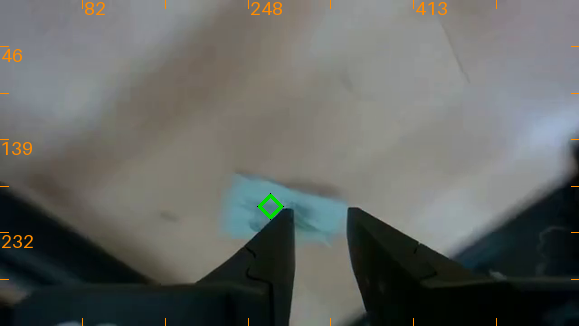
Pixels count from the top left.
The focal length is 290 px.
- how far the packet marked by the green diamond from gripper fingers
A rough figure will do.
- ~2 in.
